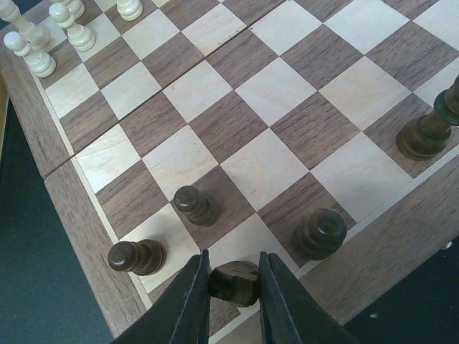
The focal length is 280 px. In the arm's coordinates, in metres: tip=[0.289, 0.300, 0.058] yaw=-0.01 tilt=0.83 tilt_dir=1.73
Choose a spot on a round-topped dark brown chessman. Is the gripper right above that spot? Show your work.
Round-topped dark brown chessman: at (199, 207)
Spot straight below the gripper: (234, 270)
Error right in the image: about -0.014 m
Error up in the image: about 0.024 m
Image right, in the arm's axes = (cos(yaw), sin(yaw)) = (cos(-0.01), sin(-0.01)) = (1.000, -0.010)
Image up, in the arm's axes = (-sin(yaw), cos(yaw)) = (0.010, 1.000)
Move = error right * image right + error up * image up = -0.014 * (1.000, -0.010) + 0.024 * (0.010, 1.000) = (-0.014, 0.024) m
New position = tip + move = (0.289, 0.300) + (-0.014, 0.024) = (0.275, 0.324) m
Distance to move = sqrt((-0.014)^2 + 0.024^2) = 0.028 m
Lined up (within 0.02 m)? 0.028 >= 0.02, so no
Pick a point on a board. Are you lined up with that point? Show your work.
Board: at (271, 105)
Spot straight below the gripper: (234, 270)
Error right in the image: about 0.015 m
Error up in the image: about 0.079 m
Image right, in the arm's axes = (cos(yaw), sin(yaw)) = (cos(-0.01), sin(-0.01)) = (1.000, -0.010)
Image up, in the arm's axes = (-sin(yaw), cos(yaw)) = (0.010, 1.000)
Move = error right * image right + error up * image up = 0.015 * (1.000, -0.010) + 0.079 * (0.010, 1.000) = (0.016, 0.079) m
New position = tip + move = (0.289, 0.300) + (0.016, 0.079) = (0.305, 0.379) m
Distance to move = sqrt(0.016^2 + 0.079^2) = 0.081 m
Lined up (within 0.02 m)? 0.081 >= 0.02, so no
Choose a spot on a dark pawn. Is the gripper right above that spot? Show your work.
Dark pawn: at (142, 257)
Spot straight below the gripper: (234, 270)
Error right in the image: about -0.038 m
Error up in the image: about 0.005 m
Image right, in the arm's axes = (cos(yaw), sin(yaw)) = (cos(-0.01), sin(-0.01)) = (1.000, -0.010)
Image up, in the arm's axes = (-sin(yaw), cos(yaw)) = (0.010, 1.000)
Move = error right * image right + error up * image up = -0.038 * (1.000, -0.010) + 0.005 * (0.010, 1.000) = (-0.038, 0.005) m
New position = tip + move = (0.289, 0.300) + (-0.038, 0.005) = (0.251, 0.305) m
Distance to move = sqrt((-0.038)^2 + 0.005^2) = 0.038 m
Lined up (within 0.02 m)? 0.038 >= 0.02, so no
